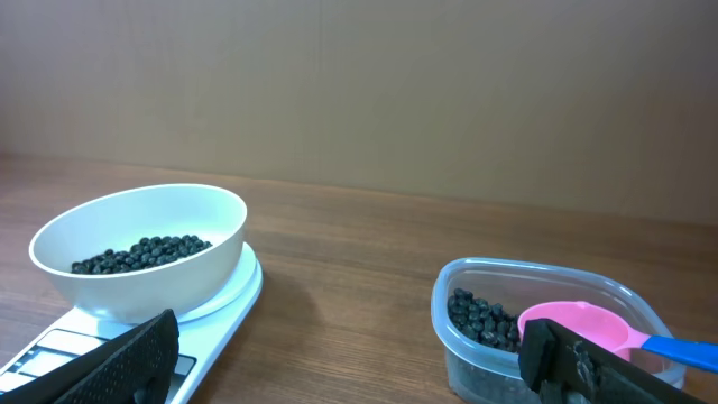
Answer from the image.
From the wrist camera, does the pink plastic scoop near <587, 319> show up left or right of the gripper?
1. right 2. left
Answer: 1.
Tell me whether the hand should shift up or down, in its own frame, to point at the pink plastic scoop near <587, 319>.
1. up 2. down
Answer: 2.
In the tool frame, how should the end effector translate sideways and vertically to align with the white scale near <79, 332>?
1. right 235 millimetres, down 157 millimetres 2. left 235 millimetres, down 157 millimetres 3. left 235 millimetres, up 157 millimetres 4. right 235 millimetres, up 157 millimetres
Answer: 2.
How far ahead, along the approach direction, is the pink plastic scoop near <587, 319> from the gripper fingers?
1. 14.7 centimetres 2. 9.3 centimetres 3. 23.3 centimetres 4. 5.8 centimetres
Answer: 1.
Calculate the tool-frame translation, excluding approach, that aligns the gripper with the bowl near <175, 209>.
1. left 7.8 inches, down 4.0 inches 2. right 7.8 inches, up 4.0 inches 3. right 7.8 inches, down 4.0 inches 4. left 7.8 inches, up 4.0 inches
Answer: 1.
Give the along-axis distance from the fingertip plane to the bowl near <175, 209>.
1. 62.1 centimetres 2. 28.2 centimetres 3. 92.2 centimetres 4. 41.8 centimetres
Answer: 2.
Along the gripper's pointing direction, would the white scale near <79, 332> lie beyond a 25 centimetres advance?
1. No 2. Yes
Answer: 1.
